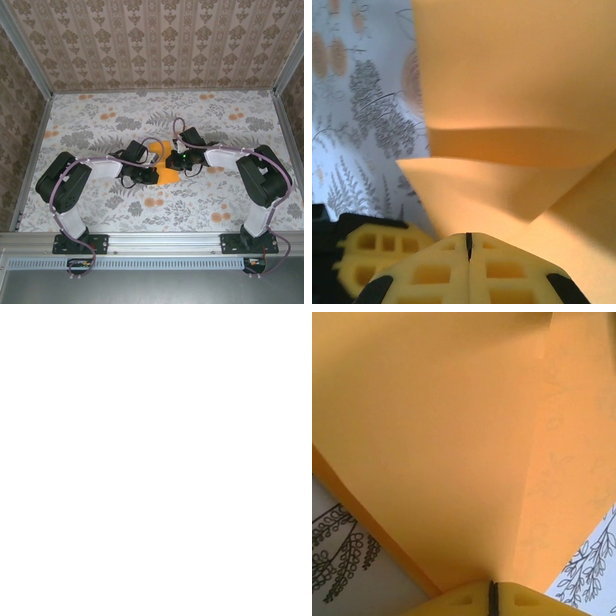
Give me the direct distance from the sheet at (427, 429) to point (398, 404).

Approximately 0.8 cm

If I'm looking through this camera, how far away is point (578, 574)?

Approximately 11.3 cm

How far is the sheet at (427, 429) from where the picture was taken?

Approximately 7.8 cm

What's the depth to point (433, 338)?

Approximately 7.6 cm

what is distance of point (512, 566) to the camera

Approximately 9.7 cm

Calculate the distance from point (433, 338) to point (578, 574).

Approximately 8.4 cm

